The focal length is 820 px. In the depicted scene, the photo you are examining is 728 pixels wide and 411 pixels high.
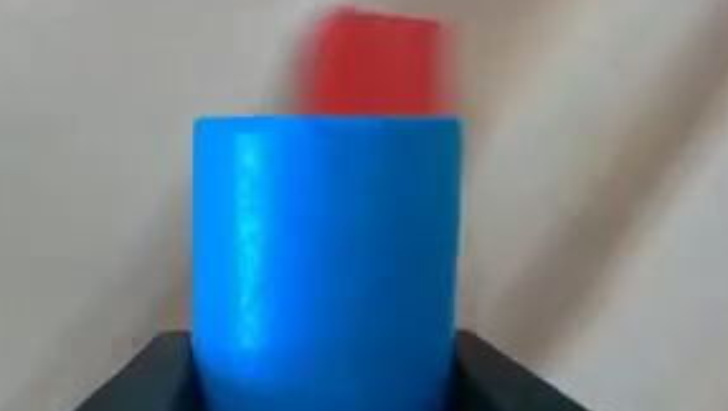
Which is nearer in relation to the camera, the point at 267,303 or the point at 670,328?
the point at 267,303

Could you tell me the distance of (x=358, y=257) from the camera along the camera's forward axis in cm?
8.3

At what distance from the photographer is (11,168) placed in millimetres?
159

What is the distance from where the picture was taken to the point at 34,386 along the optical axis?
0.159 metres

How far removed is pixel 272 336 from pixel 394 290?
0.043 ft

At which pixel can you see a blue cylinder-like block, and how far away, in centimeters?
(323, 379), 8.3 centimeters

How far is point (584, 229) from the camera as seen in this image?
8.06 inches

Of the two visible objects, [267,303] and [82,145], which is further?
[82,145]

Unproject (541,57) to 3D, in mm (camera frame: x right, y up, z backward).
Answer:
(40, 34, -202)

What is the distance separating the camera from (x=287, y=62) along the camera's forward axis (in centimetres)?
18.0

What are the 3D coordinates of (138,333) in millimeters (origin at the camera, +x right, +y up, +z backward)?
(-48, -27, -167)

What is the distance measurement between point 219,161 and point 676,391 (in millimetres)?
164

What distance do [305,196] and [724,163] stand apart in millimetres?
166

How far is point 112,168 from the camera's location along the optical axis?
0.166 meters

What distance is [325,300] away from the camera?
0.082 meters

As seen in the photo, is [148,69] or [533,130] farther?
[533,130]

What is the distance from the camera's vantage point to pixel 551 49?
0.203 meters

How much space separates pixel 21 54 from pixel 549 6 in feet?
0.396
